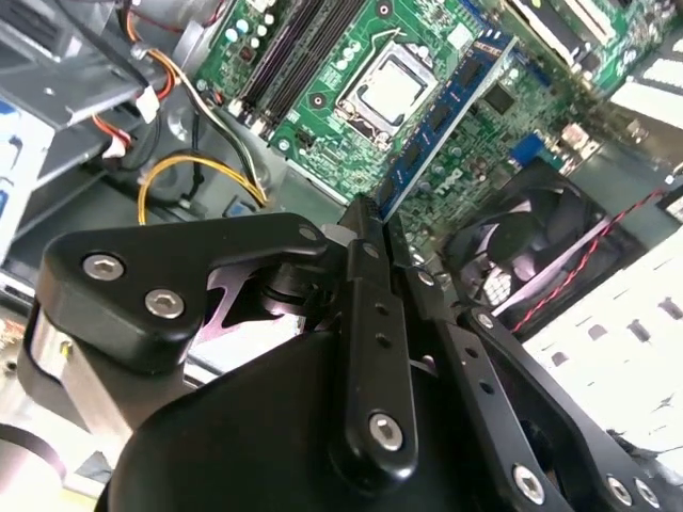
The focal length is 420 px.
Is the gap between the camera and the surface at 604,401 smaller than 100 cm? yes
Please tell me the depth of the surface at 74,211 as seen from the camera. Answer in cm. 29.5 cm
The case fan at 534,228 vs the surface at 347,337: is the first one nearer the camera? no
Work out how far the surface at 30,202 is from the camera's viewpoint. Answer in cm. 22.9 cm
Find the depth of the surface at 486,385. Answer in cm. 8.7 cm
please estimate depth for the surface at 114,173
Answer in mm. 343 mm
